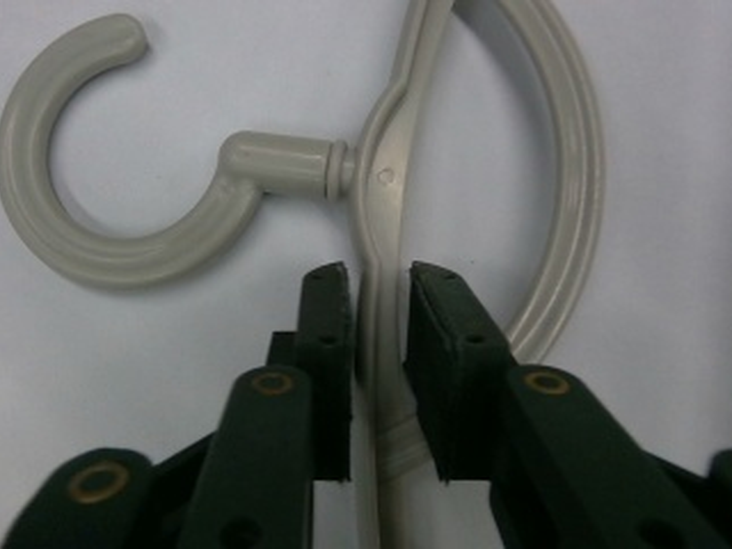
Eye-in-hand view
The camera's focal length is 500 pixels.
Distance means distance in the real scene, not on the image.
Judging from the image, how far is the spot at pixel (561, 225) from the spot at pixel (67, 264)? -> 3.9 inches
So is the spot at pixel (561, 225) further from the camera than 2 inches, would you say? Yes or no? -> yes
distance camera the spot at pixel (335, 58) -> 4.7 inches
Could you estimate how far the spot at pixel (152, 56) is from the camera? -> 4.6 inches
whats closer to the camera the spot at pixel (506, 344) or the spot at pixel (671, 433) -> the spot at pixel (506, 344)
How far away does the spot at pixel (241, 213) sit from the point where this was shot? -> 3.7 inches
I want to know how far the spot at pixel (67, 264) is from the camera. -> 4.0 inches
